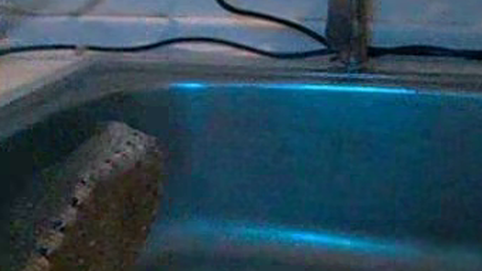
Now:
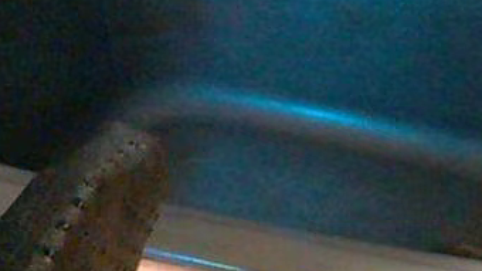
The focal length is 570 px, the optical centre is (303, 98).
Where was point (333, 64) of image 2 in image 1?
[320, 186]
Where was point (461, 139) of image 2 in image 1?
[456, 251]
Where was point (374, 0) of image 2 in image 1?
[354, 121]
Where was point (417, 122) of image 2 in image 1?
[410, 237]
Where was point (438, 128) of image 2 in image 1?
[432, 241]
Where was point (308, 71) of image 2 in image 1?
[296, 195]
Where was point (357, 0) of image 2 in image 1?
[337, 122]
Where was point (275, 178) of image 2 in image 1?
out of view
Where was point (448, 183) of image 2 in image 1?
out of view
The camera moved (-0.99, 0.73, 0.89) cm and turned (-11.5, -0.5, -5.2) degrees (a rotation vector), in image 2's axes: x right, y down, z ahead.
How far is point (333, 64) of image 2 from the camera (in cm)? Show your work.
Same point in image 1: (320, 186)
Lens distortion: small
Corrected for the turn = (320, 186) rotated by (11.5, 0.5, 5.2) degrees = (322, 72)
Shift in x = 322 - 333 = -11 px
Pixels from centre = 322 - 303 = 19 px
Depth = (focal length · move right - pixels from centre · move ahead) / shift = (570 · (-0.99) - 19 · 0.89) / (-11) = (-564.3 - 16.91) / (-11) = -581.21 / (-11) = 52.8 cm
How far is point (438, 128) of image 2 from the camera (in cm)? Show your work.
Same point in image 1: (432, 241)
Lens distortion: small
Corrected for the turn = (432, 241) rotated by (11.5, 0.5, 5.2) degrees = (425, 135)
Shift in x = 425 - 438 = -13 px
Pixels from centre = 425 - 303 = 122 px
Depth = (focal length · move right - pixels from centre · move ahead) / shift = (570 · (-0.99) - 122 · 0.89) / (-13) = (-564.3 - 108.58) / (-13) = -672.88 / (-13) = 51.8 cm
